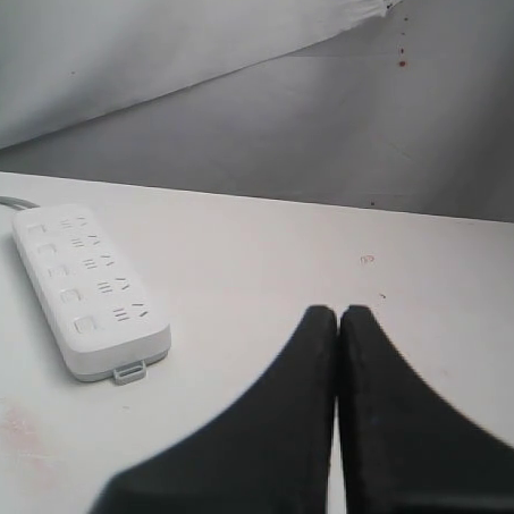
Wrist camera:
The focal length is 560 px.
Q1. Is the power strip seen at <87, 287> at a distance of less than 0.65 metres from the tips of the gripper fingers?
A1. Yep.

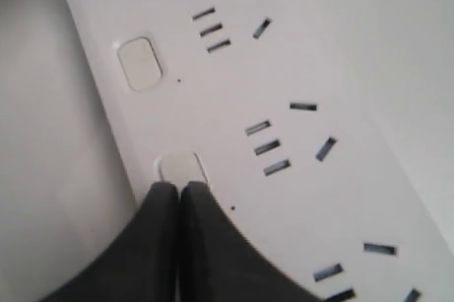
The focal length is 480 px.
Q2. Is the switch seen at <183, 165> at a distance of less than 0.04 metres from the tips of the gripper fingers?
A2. Yep.

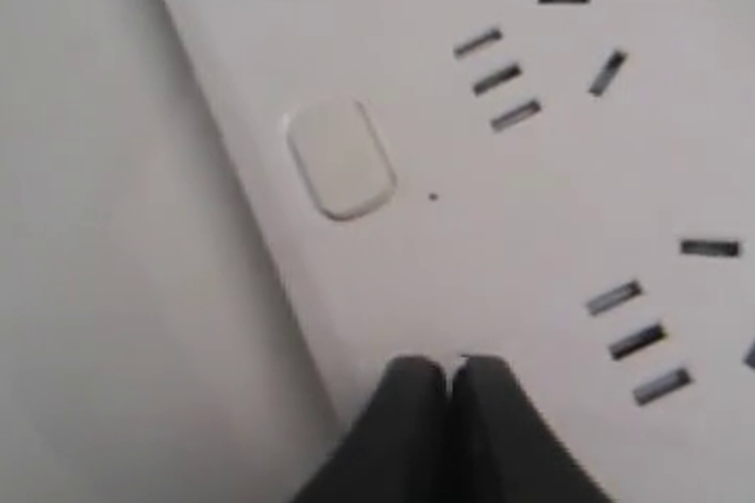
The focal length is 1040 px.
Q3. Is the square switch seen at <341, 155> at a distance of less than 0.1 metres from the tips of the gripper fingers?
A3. Yep.

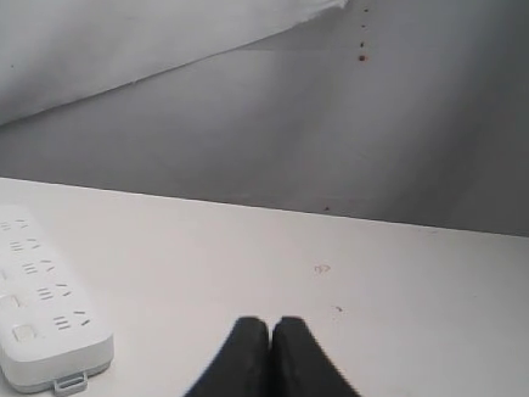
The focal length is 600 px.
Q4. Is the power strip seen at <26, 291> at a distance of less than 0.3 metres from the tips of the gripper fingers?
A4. Nope.

